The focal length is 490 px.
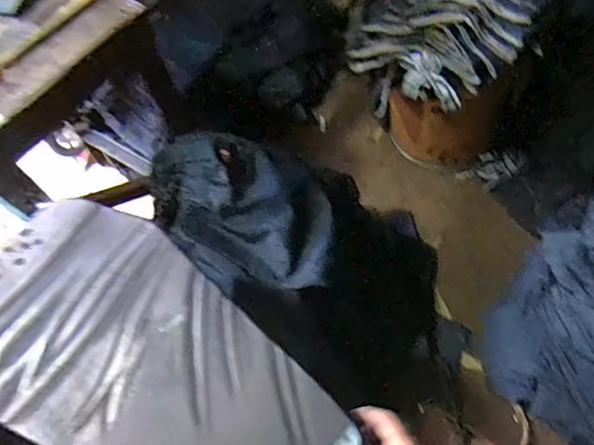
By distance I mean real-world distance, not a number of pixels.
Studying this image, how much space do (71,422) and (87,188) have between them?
1.362 m

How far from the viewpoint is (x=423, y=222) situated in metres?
1.561

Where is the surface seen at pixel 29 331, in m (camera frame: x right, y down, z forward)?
(-0.293, 0.122, 0.591)

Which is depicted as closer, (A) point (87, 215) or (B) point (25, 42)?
(A) point (87, 215)

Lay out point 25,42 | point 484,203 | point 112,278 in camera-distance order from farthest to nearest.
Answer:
point 484,203, point 25,42, point 112,278

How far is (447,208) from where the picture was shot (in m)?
1.517

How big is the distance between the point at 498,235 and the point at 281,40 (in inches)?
36.81

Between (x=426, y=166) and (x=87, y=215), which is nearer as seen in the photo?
(x=87, y=215)

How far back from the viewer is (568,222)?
1199 millimetres

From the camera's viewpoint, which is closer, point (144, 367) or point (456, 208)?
point (144, 367)

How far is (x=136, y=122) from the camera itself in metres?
1.471

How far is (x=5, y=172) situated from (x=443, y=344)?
1.359 metres

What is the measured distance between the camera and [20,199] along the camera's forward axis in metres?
1.646

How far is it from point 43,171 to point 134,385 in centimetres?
130.6

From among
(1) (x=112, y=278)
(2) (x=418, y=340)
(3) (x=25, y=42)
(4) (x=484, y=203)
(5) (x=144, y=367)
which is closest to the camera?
(5) (x=144, y=367)

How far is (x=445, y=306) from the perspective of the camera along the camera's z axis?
1308 millimetres

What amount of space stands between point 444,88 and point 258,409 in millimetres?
802

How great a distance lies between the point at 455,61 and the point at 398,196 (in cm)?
55.8

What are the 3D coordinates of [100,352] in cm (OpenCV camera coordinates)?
(-20.9, 14.2, 56.5)

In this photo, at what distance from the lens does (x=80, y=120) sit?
4.994 ft

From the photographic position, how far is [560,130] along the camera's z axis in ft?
4.261

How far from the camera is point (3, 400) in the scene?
0.548 metres

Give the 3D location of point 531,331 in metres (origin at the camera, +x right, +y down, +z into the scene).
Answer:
(0.541, 0.252, 1.068)
